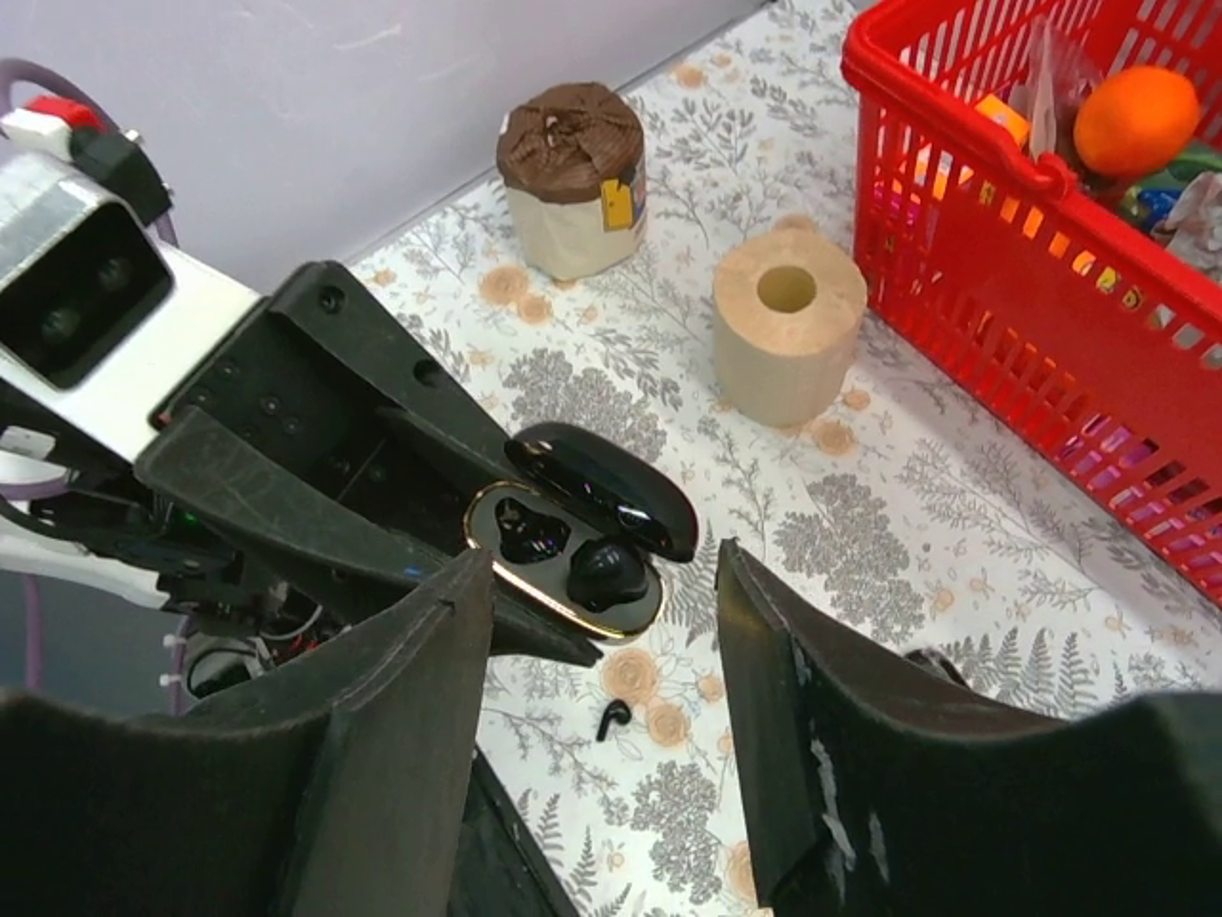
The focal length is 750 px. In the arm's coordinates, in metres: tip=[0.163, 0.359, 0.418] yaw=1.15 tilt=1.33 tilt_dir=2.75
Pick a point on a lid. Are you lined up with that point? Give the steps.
Lid: pixel (604, 486)
Going straight down, the gripper lands at: (626, 610)
Error right in the picture ≈ -0.003 m
Error up in the picture ≈ 0.025 m
Picture right, in the arm's axes = (cos(yaw), sin(yaw)) = (cos(1.15), sin(1.15)) = (0.408, 0.913)
Picture up, in the arm's axes = (-sin(yaw), cos(yaw)) = (-0.913, 0.408)
Move = error right × picture right + error up × picture up = -0.003 × (0.408, 0.913) + 0.025 × (-0.913, 0.408) = (-0.024, 0.007) m
New position = tip + move = (0.163, 0.359) + (-0.024, 0.007) = (0.139, 0.366) m
Length of the move = √((-0.024)² + 0.007²) = 0.025 m
Lined up (within 0.02 m)? 0.025 ≥ 0.02, so no
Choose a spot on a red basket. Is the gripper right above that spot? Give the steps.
Red basket: pixel (1075, 329)
Going straight down, the gripper lands at: (626, 610)
Error right in the picture ≈ 0.239 m
Error up in the picture ≈ 0.212 m
Picture right, in the arm's axes = (cos(yaw), sin(yaw)) = (cos(1.15), sin(1.15)) = (0.408, 0.913)
Picture up, in the arm's axes = (-sin(yaw), cos(yaw)) = (-0.913, 0.408)
Move = error right × picture right + error up × picture up = 0.239 × (0.408, 0.913) + 0.212 × (-0.913, 0.408) = (-0.096, 0.305) m
New position = tip + move = (0.163, 0.359) + (-0.096, 0.305) = (0.067, 0.664) m
Length of the move = √((-0.096)² + 0.305²) = 0.320 m
Lined up (within 0.02 m)? 0.320 ≥ 0.02, so no
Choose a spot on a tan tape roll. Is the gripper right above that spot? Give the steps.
Tan tape roll: pixel (787, 287)
Going straight down, the gripper lands at: (626, 610)
Error right in the picture ≈ 0.086 m
Error up in the picture ≈ 0.298 m
Picture right, in the arm's axes = (cos(yaw), sin(yaw)) = (cos(1.15), sin(1.15)) = (0.408, 0.913)
Picture up, in the arm's axes = (-sin(yaw), cos(yaw)) = (-0.913, 0.408)
Move = error right × picture right + error up × picture up = 0.086 × (0.408, 0.913) + 0.298 × (-0.913, 0.408) = (-0.237, 0.200) m
New position = tip + move = (0.163, 0.359) + (-0.237, 0.200) = (-0.074, 0.559) m
Length of the move = √((-0.237)² + 0.200²) = 0.310 m
Lined up (within 0.02 m)? 0.310 ≥ 0.02, so no
